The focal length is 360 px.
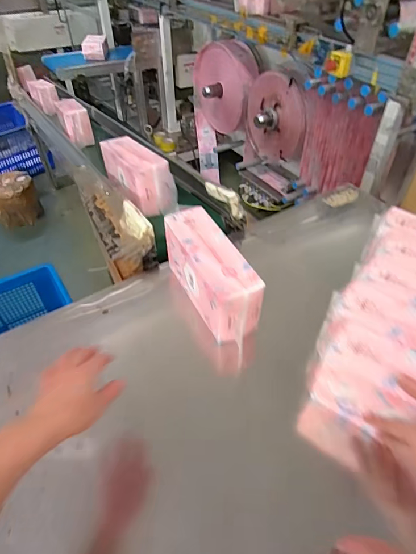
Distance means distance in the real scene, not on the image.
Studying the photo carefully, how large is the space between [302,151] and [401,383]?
5.370 ft

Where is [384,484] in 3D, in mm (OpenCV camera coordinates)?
(278, 327, 550)

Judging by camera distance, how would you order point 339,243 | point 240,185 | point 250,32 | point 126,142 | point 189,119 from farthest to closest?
1. point 189,119
2. point 240,185
3. point 250,32
4. point 126,142
5. point 339,243

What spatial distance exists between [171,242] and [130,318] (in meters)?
0.183

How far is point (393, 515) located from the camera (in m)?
0.546

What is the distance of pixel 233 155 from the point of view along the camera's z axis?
2711 mm

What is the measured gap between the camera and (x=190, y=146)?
2.652 metres

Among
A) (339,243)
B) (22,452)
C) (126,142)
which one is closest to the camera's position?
(22,452)

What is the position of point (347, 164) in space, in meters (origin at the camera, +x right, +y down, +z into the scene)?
(0.642, -0.517, 1.661)

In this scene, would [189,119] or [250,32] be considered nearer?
[250,32]

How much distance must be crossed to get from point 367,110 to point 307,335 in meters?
1.091

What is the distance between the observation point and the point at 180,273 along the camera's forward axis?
0.760m

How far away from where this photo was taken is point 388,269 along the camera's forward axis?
629 mm

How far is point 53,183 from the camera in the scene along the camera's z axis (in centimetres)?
255.7

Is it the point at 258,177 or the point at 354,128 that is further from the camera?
the point at 258,177

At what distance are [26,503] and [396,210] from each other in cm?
82.0

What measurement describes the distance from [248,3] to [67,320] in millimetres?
1796

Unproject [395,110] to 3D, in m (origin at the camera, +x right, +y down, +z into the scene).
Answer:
(0.657, -0.580, 1.266)

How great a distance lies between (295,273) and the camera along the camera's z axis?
2.693 feet

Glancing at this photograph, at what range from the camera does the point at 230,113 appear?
7.522ft

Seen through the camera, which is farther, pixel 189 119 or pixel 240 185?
pixel 189 119

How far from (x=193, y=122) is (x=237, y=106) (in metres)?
0.512

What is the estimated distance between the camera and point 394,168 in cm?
177.8
